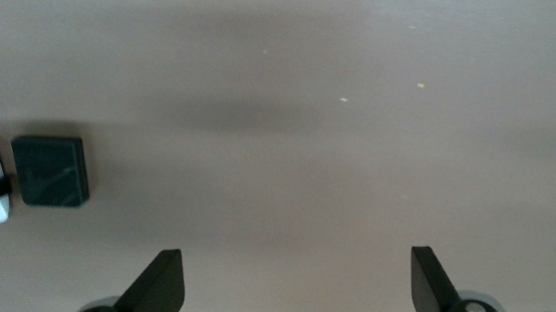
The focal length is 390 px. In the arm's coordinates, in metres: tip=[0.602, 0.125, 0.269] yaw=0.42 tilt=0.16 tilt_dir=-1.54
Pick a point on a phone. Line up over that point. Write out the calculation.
Phone: at (49, 170)
Where the gripper would land: (326, 104)
Gap right in the picture ≈ -0.314 m
Gap up in the picture ≈ -0.073 m
Picture right, in the arm's axes = (cos(yaw), sin(yaw)) = (cos(0.42), sin(0.42)) = (0.913, 0.408)
Picture up, in the arm's axes = (-sin(yaw), cos(yaw)) = (-0.408, 0.913)
Move = gap right · picture right + gap up · picture up = -0.314 · (0.913, 0.408) + (-0.073) · (-0.408, 0.913) = (-0.257, -0.195) m
Target = tip + move = (0.602, 0.125) + (-0.257, -0.195) = (0.345, -0.070) m
Distance to move = √((-0.257)² + (-0.195)²) = 0.323 m
Lined up to begin with (within 0.02 m)? 0.323 ≥ 0.02, so no
